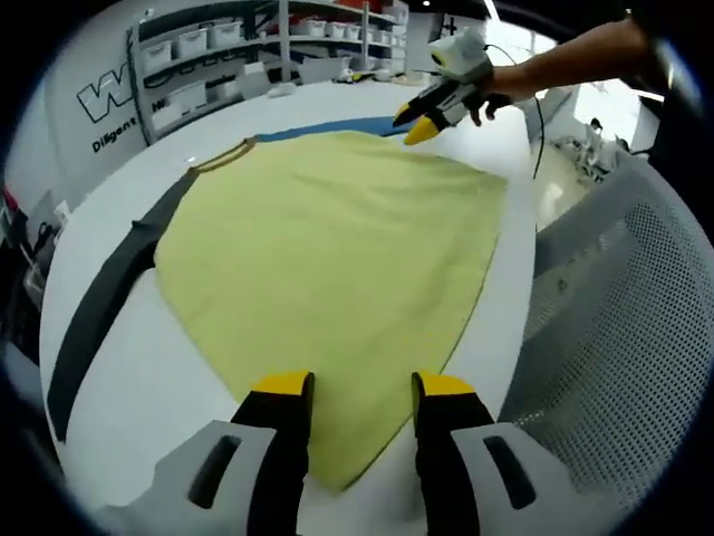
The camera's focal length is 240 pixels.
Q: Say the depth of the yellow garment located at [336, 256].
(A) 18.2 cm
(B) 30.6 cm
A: A
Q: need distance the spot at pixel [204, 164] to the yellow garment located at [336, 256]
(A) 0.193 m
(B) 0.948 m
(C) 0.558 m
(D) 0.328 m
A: D
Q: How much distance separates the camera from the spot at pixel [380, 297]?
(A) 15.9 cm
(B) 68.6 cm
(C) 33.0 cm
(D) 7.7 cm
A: A
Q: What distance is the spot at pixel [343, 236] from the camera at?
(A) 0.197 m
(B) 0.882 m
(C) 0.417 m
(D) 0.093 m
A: A
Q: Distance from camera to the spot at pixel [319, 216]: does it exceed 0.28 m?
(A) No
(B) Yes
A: A
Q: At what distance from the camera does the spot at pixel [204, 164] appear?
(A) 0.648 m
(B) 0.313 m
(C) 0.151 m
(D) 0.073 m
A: B
